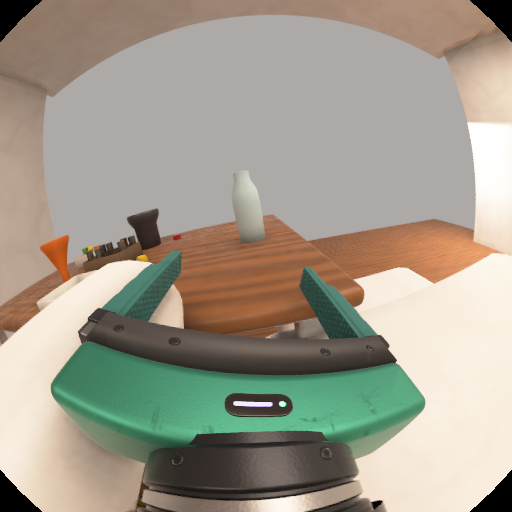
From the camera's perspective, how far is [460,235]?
205.2 cm

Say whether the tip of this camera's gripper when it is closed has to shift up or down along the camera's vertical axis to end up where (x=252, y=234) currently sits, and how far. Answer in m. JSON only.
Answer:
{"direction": "up", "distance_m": 0.068}

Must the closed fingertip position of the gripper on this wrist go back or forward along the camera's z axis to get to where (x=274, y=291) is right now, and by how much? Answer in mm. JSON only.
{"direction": "forward", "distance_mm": 45}

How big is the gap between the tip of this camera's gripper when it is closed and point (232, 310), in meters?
0.05

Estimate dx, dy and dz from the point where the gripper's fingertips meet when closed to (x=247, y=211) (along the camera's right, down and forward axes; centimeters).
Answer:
(-0.6, -12.2, 26.9)

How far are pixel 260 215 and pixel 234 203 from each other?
0.236ft

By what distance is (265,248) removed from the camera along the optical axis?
43.8cm

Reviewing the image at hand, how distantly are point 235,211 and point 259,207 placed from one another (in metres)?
0.06

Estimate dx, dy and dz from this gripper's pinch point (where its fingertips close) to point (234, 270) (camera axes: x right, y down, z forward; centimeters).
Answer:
(-2.3, 1.0, 13.9)

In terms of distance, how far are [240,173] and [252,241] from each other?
17.2 cm

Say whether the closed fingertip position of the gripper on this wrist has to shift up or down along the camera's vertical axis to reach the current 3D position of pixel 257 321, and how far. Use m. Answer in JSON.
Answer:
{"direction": "down", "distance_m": 0.058}

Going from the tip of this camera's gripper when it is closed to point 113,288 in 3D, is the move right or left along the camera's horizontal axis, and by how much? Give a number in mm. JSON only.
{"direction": "left", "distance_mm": 99}

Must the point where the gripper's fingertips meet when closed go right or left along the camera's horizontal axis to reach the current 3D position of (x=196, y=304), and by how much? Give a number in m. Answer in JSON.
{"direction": "left", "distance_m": 0.064}

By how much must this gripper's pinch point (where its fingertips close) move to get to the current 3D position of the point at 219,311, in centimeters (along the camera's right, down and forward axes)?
(-2.9, 5.1, 2.1)

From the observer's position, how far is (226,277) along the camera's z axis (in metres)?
0.32

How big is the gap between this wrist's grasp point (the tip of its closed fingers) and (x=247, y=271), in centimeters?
12.5

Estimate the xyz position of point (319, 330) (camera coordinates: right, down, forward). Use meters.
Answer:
(0.093, 0.109, 0.271)

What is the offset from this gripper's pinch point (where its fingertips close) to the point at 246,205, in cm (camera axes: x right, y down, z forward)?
(-0.9, -13.6, 26.5)

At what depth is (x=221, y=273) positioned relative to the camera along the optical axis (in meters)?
0.34

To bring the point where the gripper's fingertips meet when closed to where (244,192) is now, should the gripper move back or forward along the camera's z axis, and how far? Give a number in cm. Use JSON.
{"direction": "forward", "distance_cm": 25.6}
